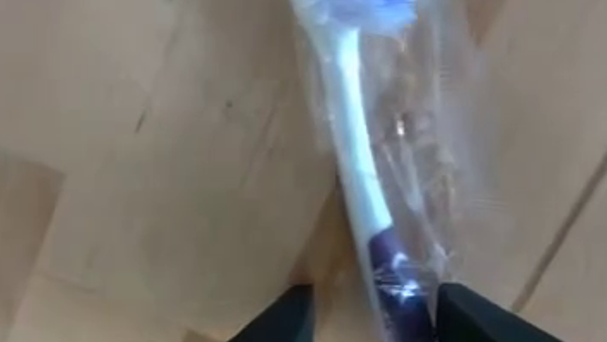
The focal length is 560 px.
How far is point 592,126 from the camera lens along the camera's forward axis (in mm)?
96

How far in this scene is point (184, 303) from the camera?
10.3 centimetres

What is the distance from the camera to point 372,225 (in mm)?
90

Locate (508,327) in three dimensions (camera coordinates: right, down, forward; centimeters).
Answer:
(3.0, 2.3, 7.9)

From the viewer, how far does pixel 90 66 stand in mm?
91

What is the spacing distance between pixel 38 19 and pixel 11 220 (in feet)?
0.113

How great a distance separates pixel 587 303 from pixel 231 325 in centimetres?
7.0

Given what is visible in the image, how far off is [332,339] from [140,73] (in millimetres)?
57

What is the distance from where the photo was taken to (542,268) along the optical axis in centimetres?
10.3

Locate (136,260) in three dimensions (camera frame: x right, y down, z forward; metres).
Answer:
(-0.030, 0.016, 0.100)

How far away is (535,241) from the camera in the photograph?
102 millimetres

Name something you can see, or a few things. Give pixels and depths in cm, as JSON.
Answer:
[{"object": "wrapped toothbrush", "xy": [361, 119], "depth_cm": 8.6}]

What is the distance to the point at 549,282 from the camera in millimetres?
104

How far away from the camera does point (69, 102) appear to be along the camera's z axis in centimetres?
9.2
